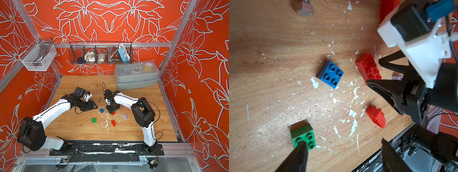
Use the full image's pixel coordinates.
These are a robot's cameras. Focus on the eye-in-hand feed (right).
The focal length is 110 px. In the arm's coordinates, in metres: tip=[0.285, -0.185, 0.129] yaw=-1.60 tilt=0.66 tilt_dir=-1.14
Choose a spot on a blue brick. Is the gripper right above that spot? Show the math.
Blue brick: pixel (330, 74)
Spot straight below the gripper: (302, 103)
Error right in the image ≈ 0.041 m
Error up in the image ≈ 0.043 m
Image right, in the arm's axes = (cos(yaw), sin(yaw)) = (cos(-1.60), sin(-1.60)) = (-0.029, -1.000)
Image up, in the arm's axes = (-sin(yaw), cos(yaw)) = (1.000, -0.029)
Move = error right * image right + error up * image up = 0.041 * (-0.029, -1.000) + 0.043 * (1.000, -0.029) = (0.042, -0.042) m
Goal = tip + move = (0.285, -0.185) + (0.042, -0.042) = (0.327, -0.227) m
Length of the move = sqrt(0.042^2 + (-0.042)^2) = 0.059 m
Lined up (within 0.02 m)? 0.059 >= 0.02, so no
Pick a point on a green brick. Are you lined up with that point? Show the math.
Green brick: pixel (303, 135)
Spot straight below the gripper: (302, 103)
Error right in the image ≈ -0.008 m
Error up in the image ≈ -0.041 m
Image right, in the arm's axes = (cos(yaw), sin(yaw)) = (cos(-1.60), sin(-1.60)) = (-0.029, -1.000)
Image up, in the arm's axes = (-sin(yaw), cos(yaw)) = (1.000, -0.029)
Move = error right * image right + error up * image up = -0.008 * (-0.029, -1.000) + (-0.041) * (1.000, -0.029) = (-0.041, 0.009) m
Goal = tip + move = (0.285, -0.185) + (-0.041, 0.009) = (0.244, -0.176) m
Length of the move = sqrt((-0.041)^2 + 0.009^2) = 0.042 m
Lined up (within 0.02 m)? 0.042 >= 0.02, so no
